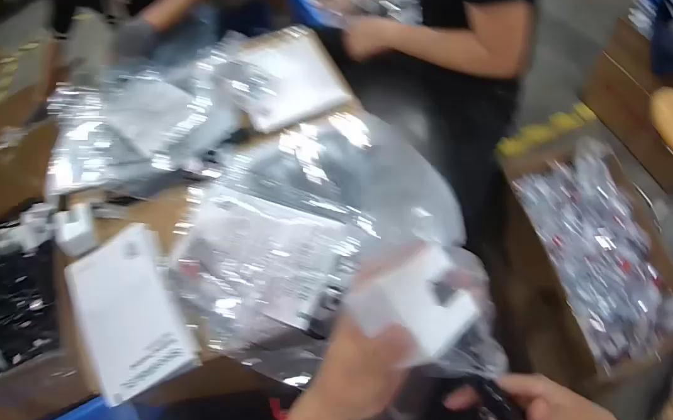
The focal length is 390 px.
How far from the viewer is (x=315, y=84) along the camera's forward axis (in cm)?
61.5

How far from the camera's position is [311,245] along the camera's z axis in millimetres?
460

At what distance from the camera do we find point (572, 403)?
230 mm

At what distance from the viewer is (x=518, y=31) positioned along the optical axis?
1.577 feet

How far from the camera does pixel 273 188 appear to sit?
1.714 ft

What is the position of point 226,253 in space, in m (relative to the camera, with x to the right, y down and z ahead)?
(-0.137, 0.056, 0.470)

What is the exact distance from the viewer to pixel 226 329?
16.69 inches

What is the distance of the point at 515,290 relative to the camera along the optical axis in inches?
29.37

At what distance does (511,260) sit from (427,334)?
2.080ft

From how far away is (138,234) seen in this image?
1.555ft

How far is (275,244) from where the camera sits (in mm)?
466

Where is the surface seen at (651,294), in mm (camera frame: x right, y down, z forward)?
(665, 210, 618)

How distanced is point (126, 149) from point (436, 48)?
51.8cm

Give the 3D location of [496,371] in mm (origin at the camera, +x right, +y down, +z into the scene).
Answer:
(105, 114, 234)
